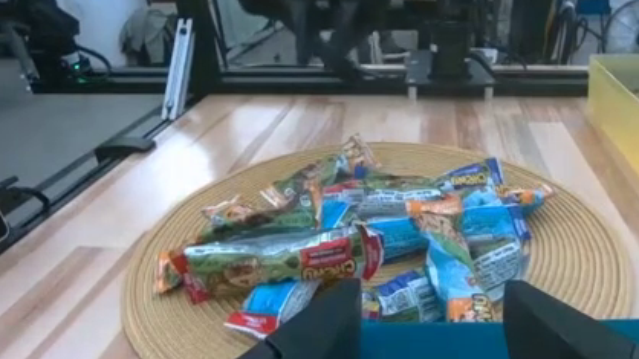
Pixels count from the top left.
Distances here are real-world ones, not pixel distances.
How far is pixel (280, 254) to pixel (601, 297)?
Somewhere around 0.208 meters.

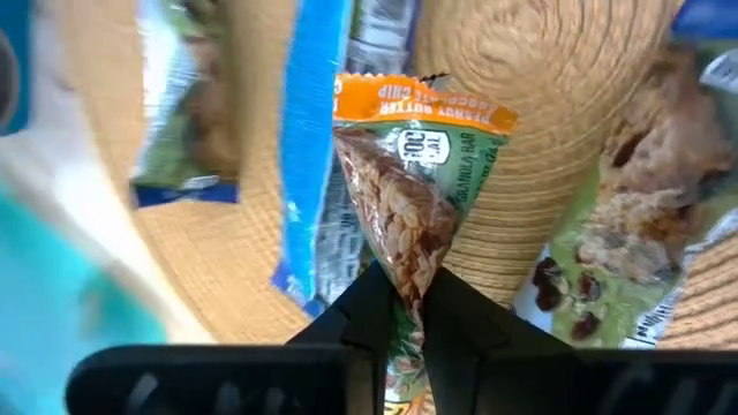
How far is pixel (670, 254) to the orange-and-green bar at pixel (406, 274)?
Somewhere around 0.070 meters.

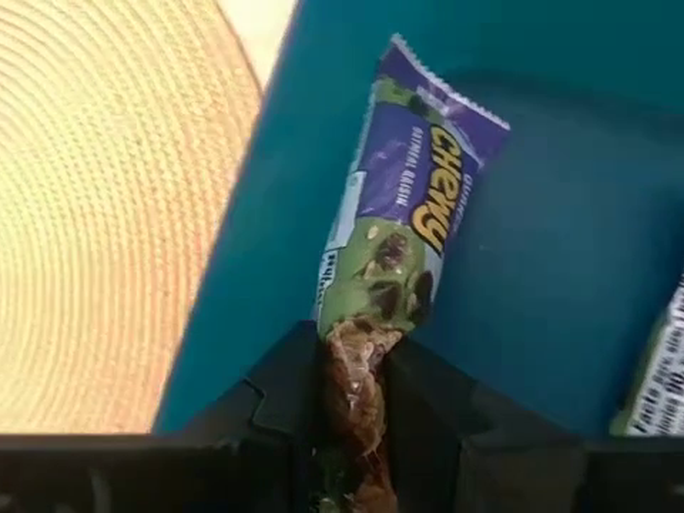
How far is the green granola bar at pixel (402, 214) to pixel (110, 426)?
Somewhere around 0.150 meters.

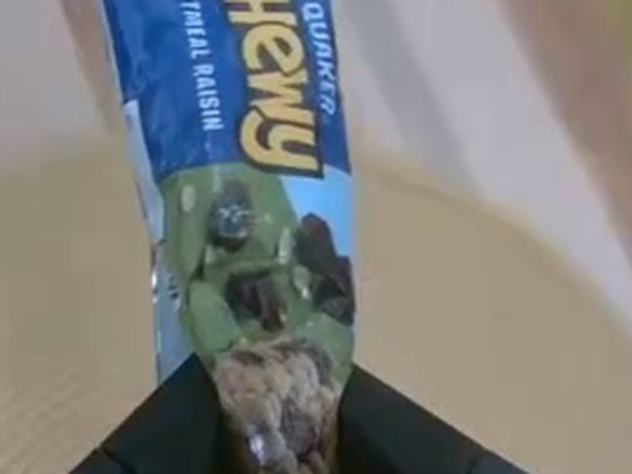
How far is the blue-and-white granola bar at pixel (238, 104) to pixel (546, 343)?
Somewhere around 0.221 meters.

